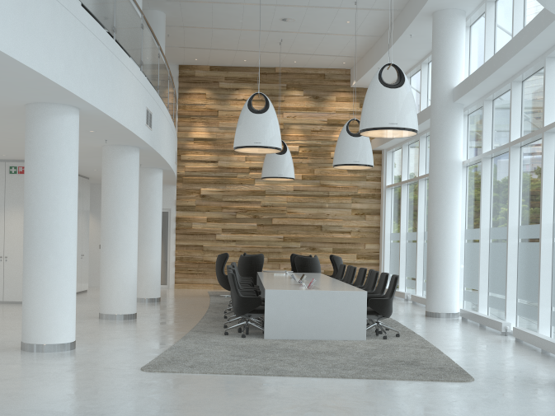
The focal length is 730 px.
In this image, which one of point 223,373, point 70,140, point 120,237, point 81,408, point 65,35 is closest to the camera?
point 81,408

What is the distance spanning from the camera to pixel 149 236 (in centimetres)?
1675

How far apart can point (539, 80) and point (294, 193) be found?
11234 millimetres

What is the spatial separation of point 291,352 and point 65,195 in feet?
11.4

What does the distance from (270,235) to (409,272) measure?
177 inches

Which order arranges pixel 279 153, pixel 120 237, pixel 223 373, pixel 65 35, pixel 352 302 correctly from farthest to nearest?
pixel 279 153
pixel 120 237
pixel 352 302
pixel 65 35
pixel 223 373

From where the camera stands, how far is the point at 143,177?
1681cm

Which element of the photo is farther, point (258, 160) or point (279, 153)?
point (258, 160)

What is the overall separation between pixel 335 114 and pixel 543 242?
12.1 m

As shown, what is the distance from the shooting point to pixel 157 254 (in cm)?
1687

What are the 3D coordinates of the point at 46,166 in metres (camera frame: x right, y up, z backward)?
(-2.86, 0.51, -9.12)

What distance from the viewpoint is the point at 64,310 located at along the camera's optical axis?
9.15m

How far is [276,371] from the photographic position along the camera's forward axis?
25.8ft

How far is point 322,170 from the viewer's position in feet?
72.4

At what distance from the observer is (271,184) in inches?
868

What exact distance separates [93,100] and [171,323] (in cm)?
467

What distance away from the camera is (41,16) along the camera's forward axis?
761 centimetres

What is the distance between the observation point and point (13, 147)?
13760mm

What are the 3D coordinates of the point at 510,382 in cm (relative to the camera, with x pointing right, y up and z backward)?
(246, -184, -759)

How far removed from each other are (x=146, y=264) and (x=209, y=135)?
643cm

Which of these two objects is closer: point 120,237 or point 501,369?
point 501,369

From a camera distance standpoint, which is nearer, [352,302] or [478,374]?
[478,374]

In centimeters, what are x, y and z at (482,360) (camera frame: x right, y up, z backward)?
(258, -192, -907)
